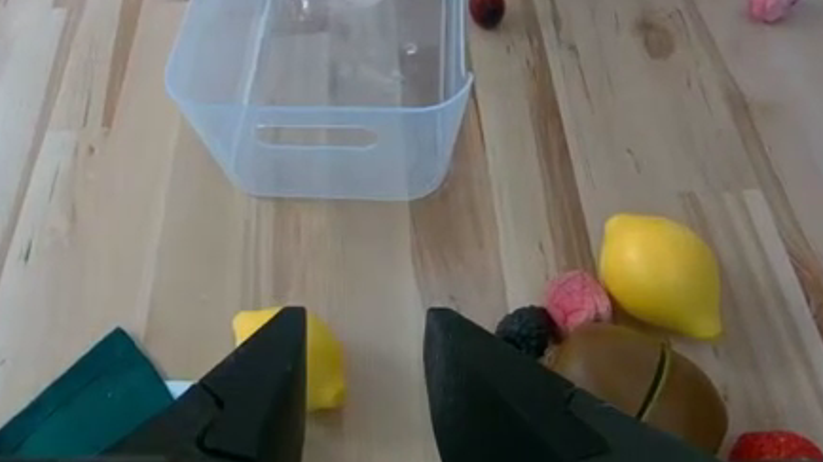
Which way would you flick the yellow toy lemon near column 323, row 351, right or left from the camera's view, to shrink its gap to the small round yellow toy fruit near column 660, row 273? right
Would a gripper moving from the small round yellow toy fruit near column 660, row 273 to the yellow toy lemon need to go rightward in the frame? no
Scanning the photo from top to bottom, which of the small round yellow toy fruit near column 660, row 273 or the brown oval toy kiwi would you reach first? the small round yellow toy fruit
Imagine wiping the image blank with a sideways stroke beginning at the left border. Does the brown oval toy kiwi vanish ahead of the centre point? no
